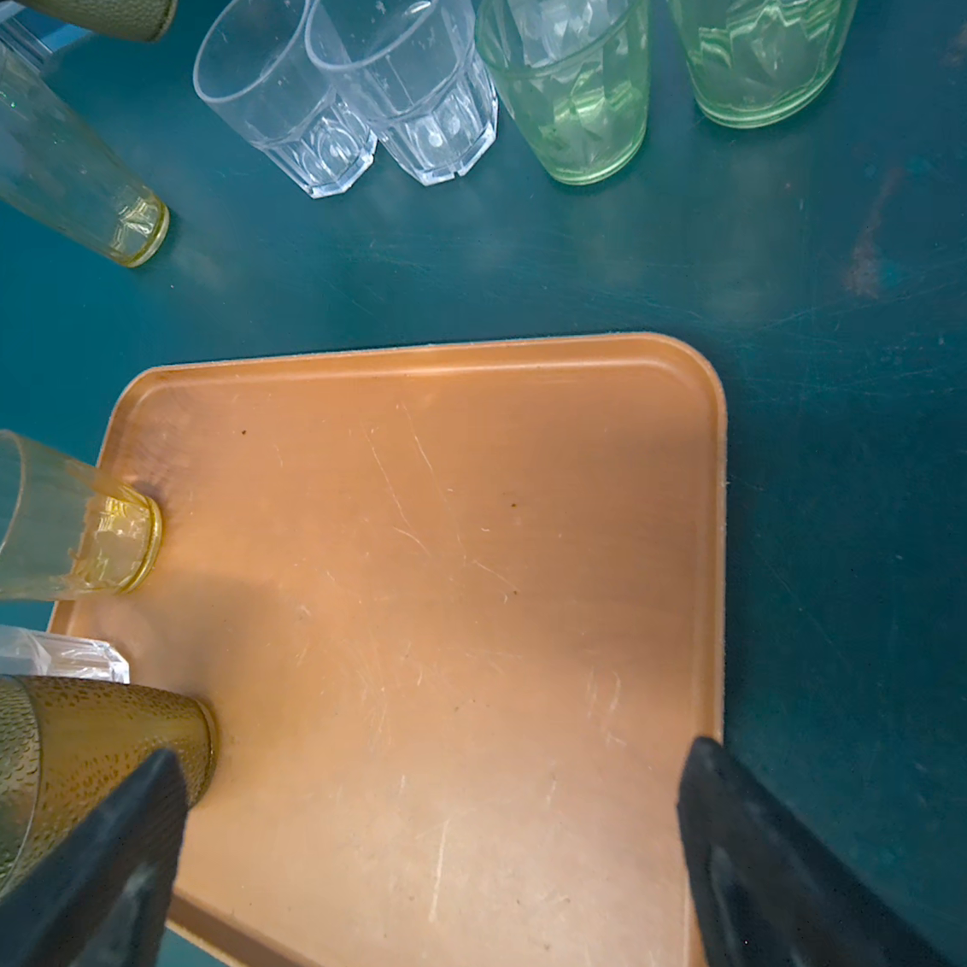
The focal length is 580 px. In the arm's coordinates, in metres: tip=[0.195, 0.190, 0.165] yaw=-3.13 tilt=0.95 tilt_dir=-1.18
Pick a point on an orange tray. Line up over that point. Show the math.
Orange tray: pixel (437, 553)
Where the gripper would land: (593, 730)
Error right in the image ≈ -0.062 m
Error up in the image ≈ 0.071 m
Image right, in the arm's axes = (cos(yaw), sin(yaw)) = (cos(-3.13), sin(-3.13)) = (-1.000, -0.012)
Image up, in the arm's axes = (-sin(yaw), cos(yaw)) = (0.012, -1.000)
Move = error right * image right + error up * image up = -0.062 * (-1.000, -0.012) + 0.071 * (0.012, -1.000) = (0.063, -0.070) m
Target = tip + move = (0.195, 0.190) + (0.063, -0.070) = (0.258, 0.120) m
Distance to move = sqrt(0.063^2 + (-0.070)^2) = 0.094 m
Lined up before the move (within 0.02 m)? 0.094 >= 0.02, so no
